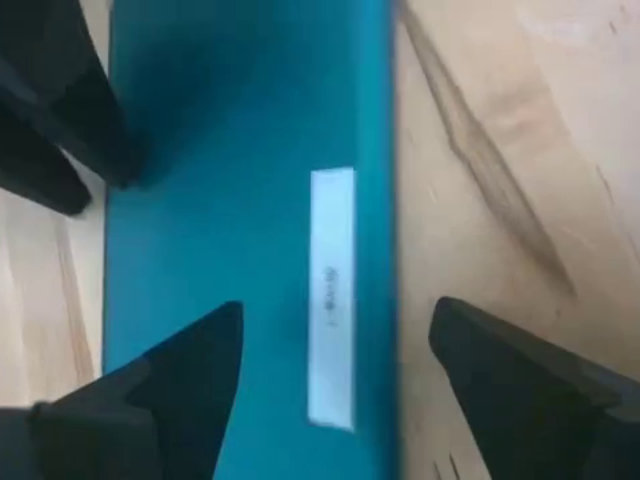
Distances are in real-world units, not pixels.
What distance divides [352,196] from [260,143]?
0.111 feet

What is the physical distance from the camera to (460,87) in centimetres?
10.4

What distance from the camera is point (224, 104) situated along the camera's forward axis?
134mm

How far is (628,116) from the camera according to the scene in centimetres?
9.0

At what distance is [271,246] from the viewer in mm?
125

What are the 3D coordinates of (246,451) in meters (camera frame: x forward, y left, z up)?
(0.126, 0.022, -0.063)

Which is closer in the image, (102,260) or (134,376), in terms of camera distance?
(134,376)

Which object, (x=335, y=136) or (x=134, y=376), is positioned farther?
(x=335, y=136)

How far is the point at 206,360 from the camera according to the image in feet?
0.249

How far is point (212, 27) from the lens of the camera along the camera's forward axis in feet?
0.447

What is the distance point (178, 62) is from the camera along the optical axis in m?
0.143

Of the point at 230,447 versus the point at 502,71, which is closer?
the point at 502,71

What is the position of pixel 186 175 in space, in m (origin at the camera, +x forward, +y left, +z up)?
(0.140, 0.044, 0.021)

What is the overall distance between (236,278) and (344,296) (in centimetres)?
3.6

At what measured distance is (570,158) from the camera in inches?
3.69

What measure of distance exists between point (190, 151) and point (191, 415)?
0.095 m

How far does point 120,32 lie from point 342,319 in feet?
0.430

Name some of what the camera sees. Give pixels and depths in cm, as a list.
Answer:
- white sewn label (330, 294): 11.7 cm
